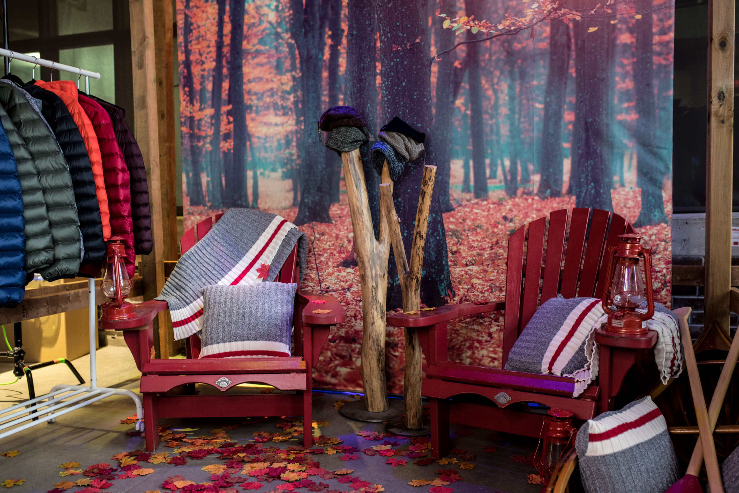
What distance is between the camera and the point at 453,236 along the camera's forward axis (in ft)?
9.65

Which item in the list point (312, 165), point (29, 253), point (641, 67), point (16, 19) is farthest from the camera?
point (16, 19)

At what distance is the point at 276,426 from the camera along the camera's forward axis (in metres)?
2.71

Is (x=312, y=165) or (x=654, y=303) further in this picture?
(x=312, y=165)

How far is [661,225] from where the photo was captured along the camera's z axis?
261cm

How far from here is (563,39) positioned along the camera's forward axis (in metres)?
2.68

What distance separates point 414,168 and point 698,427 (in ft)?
5.89

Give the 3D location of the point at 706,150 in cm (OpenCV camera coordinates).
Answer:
(150, -43, 246)

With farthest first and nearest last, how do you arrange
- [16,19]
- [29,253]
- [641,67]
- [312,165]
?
[16,19] → [312,165] → [641,67] → [29,253]

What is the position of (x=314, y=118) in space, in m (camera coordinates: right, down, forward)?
(-0.32, -0.73, 3.17)

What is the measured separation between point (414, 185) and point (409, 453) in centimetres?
138

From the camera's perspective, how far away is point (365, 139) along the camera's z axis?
2.89 meters

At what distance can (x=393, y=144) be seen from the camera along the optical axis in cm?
280

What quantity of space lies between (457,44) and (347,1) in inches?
26.8

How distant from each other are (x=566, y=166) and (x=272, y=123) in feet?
5.42

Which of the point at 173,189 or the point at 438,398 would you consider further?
the point at 173,189

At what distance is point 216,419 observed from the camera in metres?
2.82

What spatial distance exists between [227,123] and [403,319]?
179 cm

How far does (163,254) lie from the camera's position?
3.69 m

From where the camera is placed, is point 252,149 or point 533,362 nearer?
point 533,362

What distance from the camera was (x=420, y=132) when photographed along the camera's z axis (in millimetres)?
2904

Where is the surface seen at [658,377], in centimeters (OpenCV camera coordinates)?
(130, 59, 249)

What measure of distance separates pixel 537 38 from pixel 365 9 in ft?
3.07
